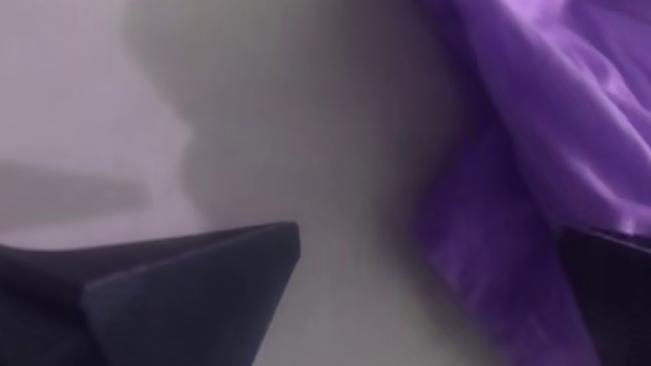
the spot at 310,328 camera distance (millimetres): 167
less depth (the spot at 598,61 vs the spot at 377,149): spot at 598,61
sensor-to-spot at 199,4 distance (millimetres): 154
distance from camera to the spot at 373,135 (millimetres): 163
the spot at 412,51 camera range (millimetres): 161
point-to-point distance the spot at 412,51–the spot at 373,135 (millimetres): 37
